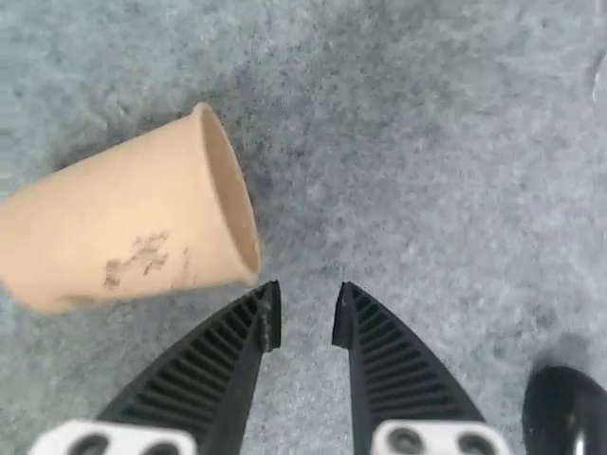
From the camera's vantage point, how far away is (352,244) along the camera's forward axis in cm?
22.4

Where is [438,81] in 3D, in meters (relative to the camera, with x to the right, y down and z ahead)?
(0.070, -0.071, 0.217)

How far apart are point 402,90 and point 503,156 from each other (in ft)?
0.214

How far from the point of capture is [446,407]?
3.27 inches

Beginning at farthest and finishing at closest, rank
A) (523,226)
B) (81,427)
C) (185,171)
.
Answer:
(523,226) > (185,171) > (81,427)

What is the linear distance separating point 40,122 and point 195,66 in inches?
2.92

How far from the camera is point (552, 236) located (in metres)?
0.238

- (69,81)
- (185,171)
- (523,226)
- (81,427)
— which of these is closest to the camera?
(81,427)

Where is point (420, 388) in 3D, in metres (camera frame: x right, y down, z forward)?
(0.025, 0.034, 0.088)

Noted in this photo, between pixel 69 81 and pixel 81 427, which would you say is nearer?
pixel 81 427

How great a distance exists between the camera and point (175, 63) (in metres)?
0.199

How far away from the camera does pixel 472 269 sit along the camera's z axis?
0.236 metres

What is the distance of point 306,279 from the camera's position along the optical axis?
0.735ft

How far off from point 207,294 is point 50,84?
12.0 cm

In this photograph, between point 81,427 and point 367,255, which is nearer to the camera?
point 81,427

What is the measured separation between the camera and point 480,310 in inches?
9.47

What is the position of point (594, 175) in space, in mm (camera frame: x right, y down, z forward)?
(161, -26, 236)

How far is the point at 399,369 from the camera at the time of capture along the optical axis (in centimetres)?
9.4

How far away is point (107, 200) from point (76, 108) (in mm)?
86

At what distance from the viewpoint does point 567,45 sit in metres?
0.223

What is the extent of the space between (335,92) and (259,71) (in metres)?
0.038

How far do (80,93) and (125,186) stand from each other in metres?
0.090
